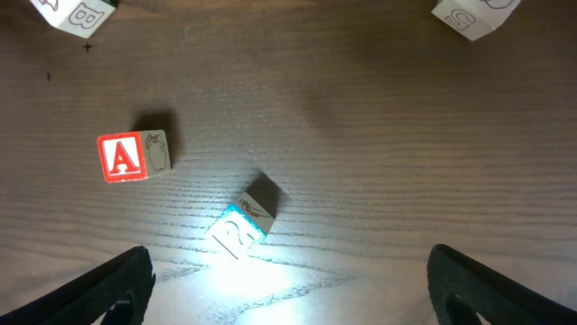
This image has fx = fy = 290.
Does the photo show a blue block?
Yes
